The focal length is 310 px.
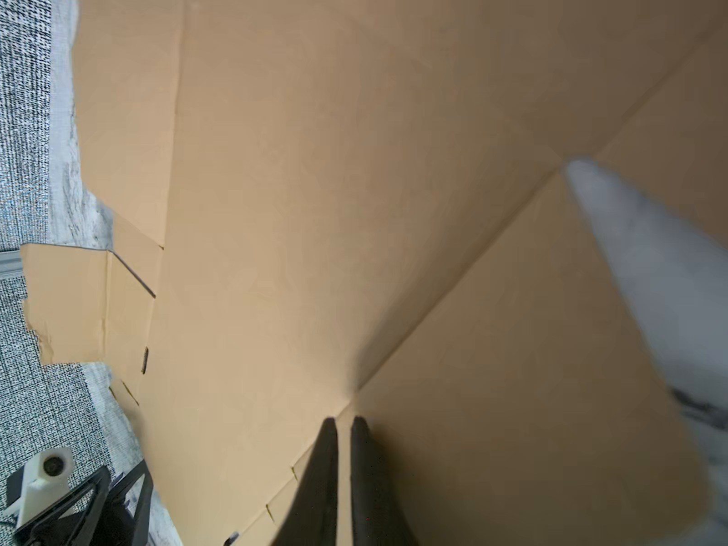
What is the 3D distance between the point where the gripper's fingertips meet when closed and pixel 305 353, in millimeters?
31

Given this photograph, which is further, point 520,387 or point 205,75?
point 205,75

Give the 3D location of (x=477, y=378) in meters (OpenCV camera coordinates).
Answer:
(0.026, 0.023, 0.075)

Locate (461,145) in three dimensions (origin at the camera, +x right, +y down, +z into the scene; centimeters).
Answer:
(2.0, -2.5, 6.5)

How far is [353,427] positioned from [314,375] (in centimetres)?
2.8

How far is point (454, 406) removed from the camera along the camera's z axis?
8.0 cm

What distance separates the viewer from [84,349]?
29.5 centimetres

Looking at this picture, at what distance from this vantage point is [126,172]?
0.175m

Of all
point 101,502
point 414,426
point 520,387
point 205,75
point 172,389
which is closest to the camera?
point 520,387

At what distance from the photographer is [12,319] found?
1.900ft

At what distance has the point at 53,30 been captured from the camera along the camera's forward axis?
24.1 centimetres

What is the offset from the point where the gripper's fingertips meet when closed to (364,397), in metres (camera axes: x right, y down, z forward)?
(0.007, -0.009, 0.004)

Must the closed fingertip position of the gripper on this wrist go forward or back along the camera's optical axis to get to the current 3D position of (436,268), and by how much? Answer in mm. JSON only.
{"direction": "back", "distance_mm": 20}

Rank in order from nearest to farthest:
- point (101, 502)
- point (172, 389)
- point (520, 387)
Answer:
point (520, 387)
point (172, 389)
point (101, 502)

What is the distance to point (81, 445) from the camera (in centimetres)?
60.3

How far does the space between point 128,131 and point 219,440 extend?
0.175 m

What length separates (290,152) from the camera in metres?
0.094

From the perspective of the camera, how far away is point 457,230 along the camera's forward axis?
2.75 inches

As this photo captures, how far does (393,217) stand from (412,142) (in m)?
0.018

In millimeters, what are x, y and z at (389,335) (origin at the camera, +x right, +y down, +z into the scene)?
(7, 16, 89)

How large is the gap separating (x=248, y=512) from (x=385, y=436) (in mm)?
137

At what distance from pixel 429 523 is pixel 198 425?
0.169 m

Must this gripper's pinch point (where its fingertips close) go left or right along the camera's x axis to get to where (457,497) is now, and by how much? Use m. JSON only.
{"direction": "right", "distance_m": 0.031}

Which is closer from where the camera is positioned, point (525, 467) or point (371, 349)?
point (525, 467)

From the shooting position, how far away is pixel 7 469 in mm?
528

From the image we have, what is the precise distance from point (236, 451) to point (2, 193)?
60.5 cm

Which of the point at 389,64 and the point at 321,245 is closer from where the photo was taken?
the point at 389,64
